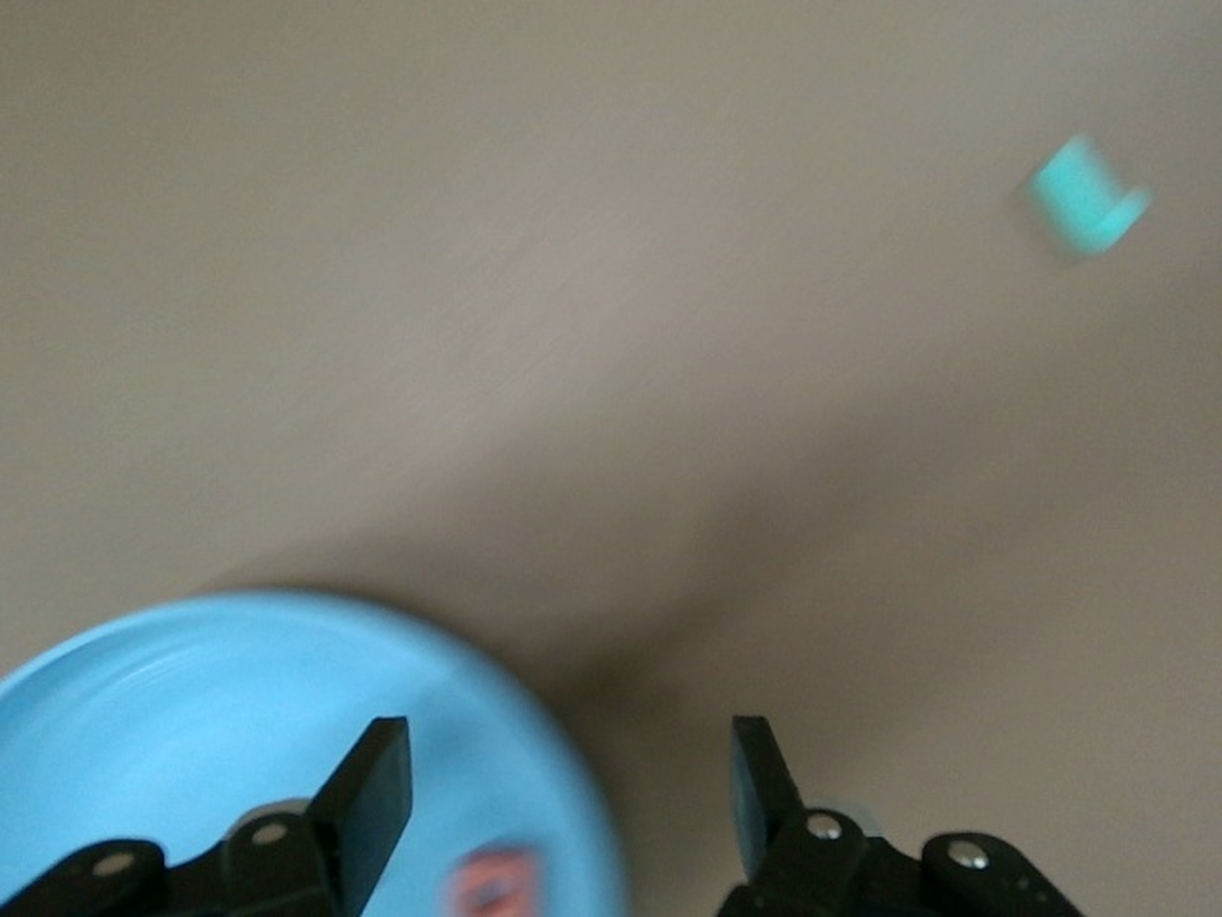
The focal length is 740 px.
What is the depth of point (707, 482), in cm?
23.0
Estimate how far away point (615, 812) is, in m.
0.23
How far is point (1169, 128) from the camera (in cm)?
23.5
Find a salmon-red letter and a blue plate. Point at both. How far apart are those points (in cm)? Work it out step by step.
Salmon-red letter: pixel (497, 885), depth: about 22.0 cm
Blue plate: pixel (174, 707), depth: about 21.5 cm
Difference across the image: about 10.9 cm
Depth difference = 22.0 - 21.5 = 0.5 cm
Distance = sqrt(difference across the image^2 + depth difference^2) = sqrt(10.9^2 + 0.5^2) = 10.9 cm
